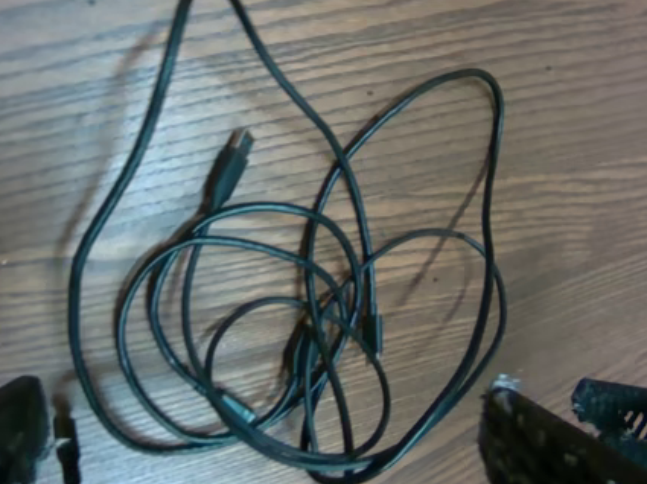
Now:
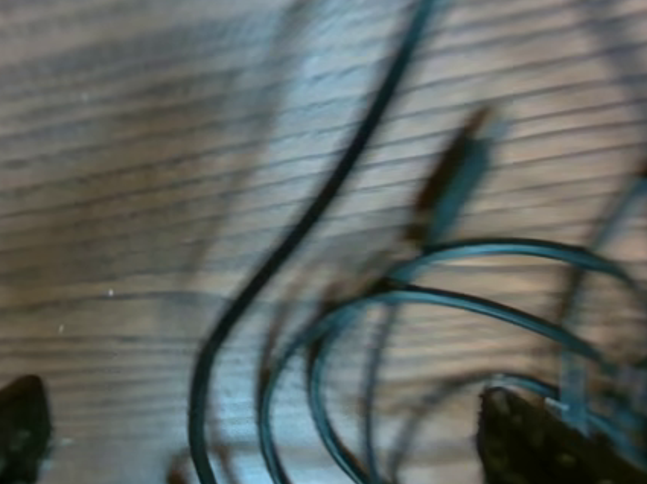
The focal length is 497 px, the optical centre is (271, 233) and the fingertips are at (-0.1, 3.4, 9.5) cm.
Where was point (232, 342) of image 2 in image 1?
[93, 291]
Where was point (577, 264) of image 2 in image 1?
[309, 222]
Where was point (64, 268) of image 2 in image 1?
out of view
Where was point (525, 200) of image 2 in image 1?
[272, 185]
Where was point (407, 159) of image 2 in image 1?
[195, 163]
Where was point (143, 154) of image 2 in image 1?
[24, 167]
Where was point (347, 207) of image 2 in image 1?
[161, 195]
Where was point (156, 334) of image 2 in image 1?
[39, 289]
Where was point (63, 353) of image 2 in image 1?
out of view
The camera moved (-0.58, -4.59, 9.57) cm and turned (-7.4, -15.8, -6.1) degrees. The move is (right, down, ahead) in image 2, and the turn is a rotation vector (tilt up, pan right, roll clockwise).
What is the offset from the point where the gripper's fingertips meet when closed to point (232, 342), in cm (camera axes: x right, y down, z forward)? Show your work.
In image 1: (93, 291)
Lens distortion: small
Corrected for the turn = (93, 291) rotated by (7.4, 15.8, 6.1) degrees = (236, 214)
Disparity in y = 214 - 342 = -128 px
Pixels from centre = 214 - 233 = -19 px
Depth = (focal length × move down - pixels from centre × move ahead) / disparity = (497 × (-4.59) - (-19) × 9.57) / (-128) = (-2281.23 - (-181.83)) / (-128) = -2099.4 / (-128) = 16.4 cm
Right of the camera = (x - centre x) × depth / focal length = (232 - 271) × 16.4 / 497 = -1.3 cm
Down from the camera = (y - centre y) × depth / focal length = (342 - 233) × 16.4 / 497 = 3.6 cm
From the fingertips = (right, down, depth) - fingertips = (-1.3, 3.6, 16.4) - (-0.1, 3.4, 9.5) = (-1.2, 0.2, 6.9) cm
Between the fingers? no
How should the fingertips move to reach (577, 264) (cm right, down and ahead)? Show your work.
In image 1: (309, 222)
Lens distortion: small
Corrected for the turn = (309, 222) rotated by (7.4, 15.8, 6.1) degrees = (459, 166)
Disparity in x = 459 - 577 = -118 px
Pixels from centre = 459 - 271 = 188 px
Depth = (focal length × move right - pixels from centre × move ahead) / disparity = (497 × (-0.58) - 188 × 9.57) / (-118) = (-288.26 - 1799.16) / (-118) = -2087.42 / (-118) = 17.7 cm
Right of the camera ≈ 11.1 cm
Down from the camera ≈ 1.1 cm
From the fingertips = (right, down, depth) - fingertips = (11.1, 1.1, 17.7) - (-0.1, 3.4, 9.5) = (11.2, -2.3, 8.2) cm
Between the fingers? no
